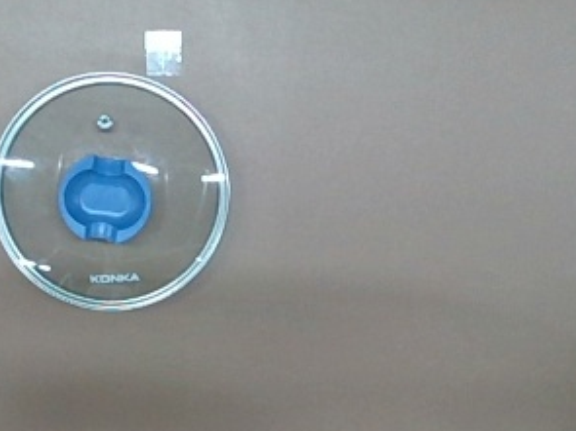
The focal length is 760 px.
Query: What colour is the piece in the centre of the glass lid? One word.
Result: Blue
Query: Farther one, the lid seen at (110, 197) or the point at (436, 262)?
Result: The point at (436, 262)
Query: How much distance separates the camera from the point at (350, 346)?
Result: Approx. 58.7 centimeters
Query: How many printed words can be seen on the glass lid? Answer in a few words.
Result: Just one
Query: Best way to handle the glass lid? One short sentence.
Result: Grip it gently by the raised piece in the middle and don't knock the glass rim.
